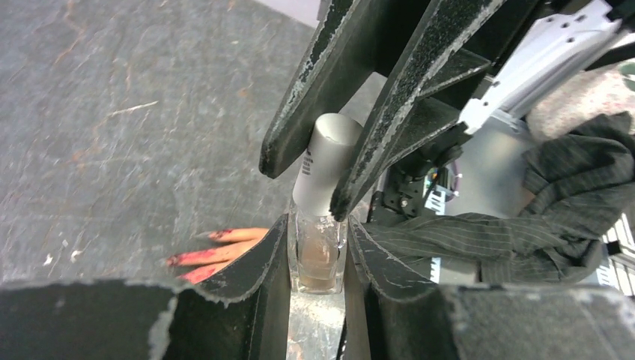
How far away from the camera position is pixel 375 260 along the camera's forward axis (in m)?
0.093

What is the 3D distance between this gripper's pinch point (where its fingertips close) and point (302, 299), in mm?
304

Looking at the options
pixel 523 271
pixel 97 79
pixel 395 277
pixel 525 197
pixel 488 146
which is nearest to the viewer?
pixel 395 277

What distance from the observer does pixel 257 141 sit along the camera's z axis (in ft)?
1.694

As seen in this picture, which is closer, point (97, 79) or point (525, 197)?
point (97, 79)

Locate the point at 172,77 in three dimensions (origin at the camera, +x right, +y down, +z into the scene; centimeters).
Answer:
(-24.4, -16.8, 52.3)

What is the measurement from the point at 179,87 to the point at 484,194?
579mm

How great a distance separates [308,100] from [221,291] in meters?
0.049

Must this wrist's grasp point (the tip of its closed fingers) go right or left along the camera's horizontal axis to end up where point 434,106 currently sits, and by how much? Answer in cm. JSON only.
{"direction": "right", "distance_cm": 4.5}

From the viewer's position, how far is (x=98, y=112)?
0.454m

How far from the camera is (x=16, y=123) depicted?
412 mm

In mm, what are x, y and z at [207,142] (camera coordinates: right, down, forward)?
(-173, -58, 487)

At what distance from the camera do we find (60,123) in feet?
1.413

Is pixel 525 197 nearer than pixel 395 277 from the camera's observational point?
No

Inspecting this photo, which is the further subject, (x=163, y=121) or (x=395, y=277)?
(x=163, y=121)

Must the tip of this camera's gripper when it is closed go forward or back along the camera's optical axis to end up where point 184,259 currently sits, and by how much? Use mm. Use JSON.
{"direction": "forward", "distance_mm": 234}

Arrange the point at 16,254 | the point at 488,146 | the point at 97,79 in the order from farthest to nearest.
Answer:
1. the point at 488,146
2. the point at 97,79
3. the point at 16,254

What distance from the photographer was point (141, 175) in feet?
1.416

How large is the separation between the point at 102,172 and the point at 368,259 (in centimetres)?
44.2

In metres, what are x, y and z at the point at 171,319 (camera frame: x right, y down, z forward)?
(-0.015, 0.014, 0.031)

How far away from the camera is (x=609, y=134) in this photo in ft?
1.930

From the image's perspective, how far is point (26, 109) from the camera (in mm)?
425

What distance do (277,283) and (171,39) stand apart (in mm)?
607

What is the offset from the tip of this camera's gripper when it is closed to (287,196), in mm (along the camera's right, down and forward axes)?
(-50, 5, 337)

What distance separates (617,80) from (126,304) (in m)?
0.891

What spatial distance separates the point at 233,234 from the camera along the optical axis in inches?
16.19

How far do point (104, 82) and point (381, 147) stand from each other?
54.6 centimetres
